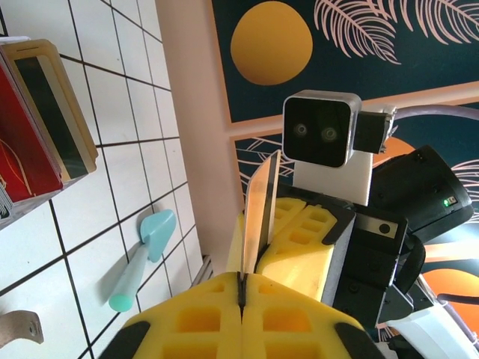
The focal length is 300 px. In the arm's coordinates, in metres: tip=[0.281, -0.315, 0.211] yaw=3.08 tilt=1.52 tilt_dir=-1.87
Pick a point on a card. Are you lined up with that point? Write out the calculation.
Card: pixel (263, 206)
Going straight down, the gripper lands: left of the image
Offset right in the image ~ -0.003 m
Offset up in the image ~ 0.032 m
Image right, in the arm's axes = (cos(yaw), sin(yaw)) = (cos(3.08), sin(3.08)) = (-0.998, 0.062)
Image up, in the arm's axes = (-sin(yaw), cos(yaw)) = (-0.062, -0.998)
Move = offset right * image right + offset up * image up = -0.003 * (-0.998, 0.062) + 0.032 * (-0.062, -0.998) = (0.001, -0.032) m
New position = tip + move = (0.281, -0.315) + (0.001, -0.032) = (0.282, -0.347) m
Length of the move = sqrt(0.001**2 + (-0.032)**2) = 0.032 m
Lined up (within 0.02 m)? 0.032 >= 0.02, so no
